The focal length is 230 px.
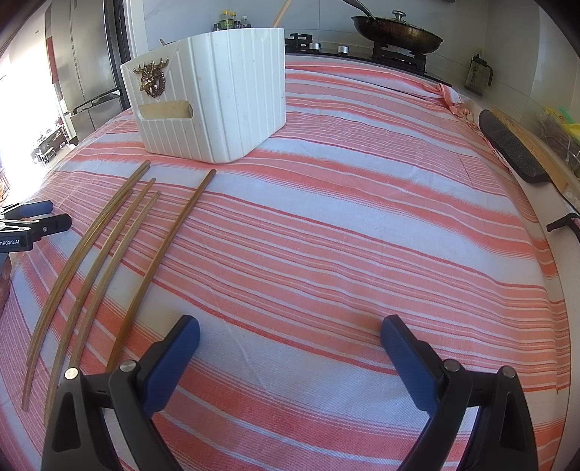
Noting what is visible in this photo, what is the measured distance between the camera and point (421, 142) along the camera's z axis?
0.784 feet

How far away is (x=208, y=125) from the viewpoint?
17.4 centimetres

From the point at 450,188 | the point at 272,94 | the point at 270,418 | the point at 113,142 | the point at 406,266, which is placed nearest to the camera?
the point at 270,418

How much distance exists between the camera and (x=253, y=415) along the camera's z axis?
7.9 centimetres

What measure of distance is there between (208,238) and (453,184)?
227 millimetres

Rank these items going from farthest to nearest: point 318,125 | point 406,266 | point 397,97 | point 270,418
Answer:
point 397,97
point 318,125
point 406,266
point 270,418

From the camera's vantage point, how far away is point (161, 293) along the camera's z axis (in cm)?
11.9

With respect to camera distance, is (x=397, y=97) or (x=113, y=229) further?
(x=397, y=97)

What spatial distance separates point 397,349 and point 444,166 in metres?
0.214

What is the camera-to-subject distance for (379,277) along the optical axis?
0.413ft

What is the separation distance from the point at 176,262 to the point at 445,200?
21.7 cm

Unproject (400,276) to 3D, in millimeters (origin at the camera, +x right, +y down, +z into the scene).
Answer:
(66, 24, 126)

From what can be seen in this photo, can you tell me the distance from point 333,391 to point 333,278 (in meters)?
0.061

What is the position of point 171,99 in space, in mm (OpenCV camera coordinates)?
(-105, -124, 162)

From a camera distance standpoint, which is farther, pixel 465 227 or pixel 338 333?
pixel 465 227

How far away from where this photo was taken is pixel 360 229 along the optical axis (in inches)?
5.90

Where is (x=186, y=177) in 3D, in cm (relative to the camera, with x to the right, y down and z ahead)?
(-9.3, -5.3, 19.0)

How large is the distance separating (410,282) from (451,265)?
0.039m

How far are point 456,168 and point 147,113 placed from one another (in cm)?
34.4

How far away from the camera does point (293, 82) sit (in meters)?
0.419

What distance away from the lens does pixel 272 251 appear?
139 mm

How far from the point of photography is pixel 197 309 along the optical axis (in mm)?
114
